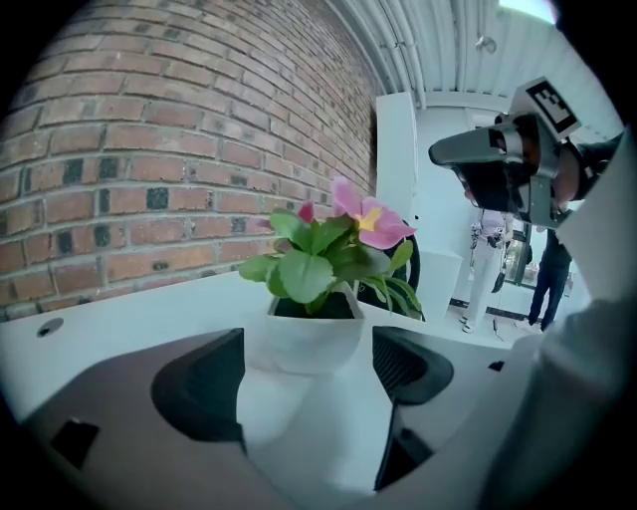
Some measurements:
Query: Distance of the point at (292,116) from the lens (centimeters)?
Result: ~38.1 centimetres
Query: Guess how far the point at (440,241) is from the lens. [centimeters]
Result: ~158.5 centimetres
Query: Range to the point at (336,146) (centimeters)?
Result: ~61.3 centimetres
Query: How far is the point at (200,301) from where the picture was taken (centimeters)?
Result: ~21.4 centimetres
